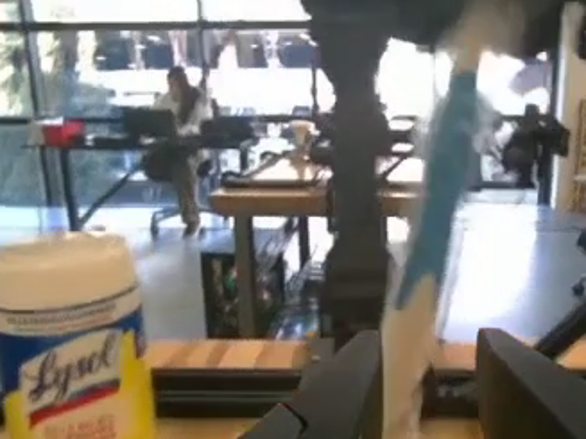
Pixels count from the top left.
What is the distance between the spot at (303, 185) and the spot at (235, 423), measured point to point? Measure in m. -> 1.439 m
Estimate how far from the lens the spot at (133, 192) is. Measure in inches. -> 168.6 in
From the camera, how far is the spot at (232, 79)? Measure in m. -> 4.043 m
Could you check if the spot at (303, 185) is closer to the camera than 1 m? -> nope
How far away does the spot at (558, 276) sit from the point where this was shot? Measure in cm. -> 314.0 cm
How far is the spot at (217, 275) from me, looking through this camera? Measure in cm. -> 247.2 cm
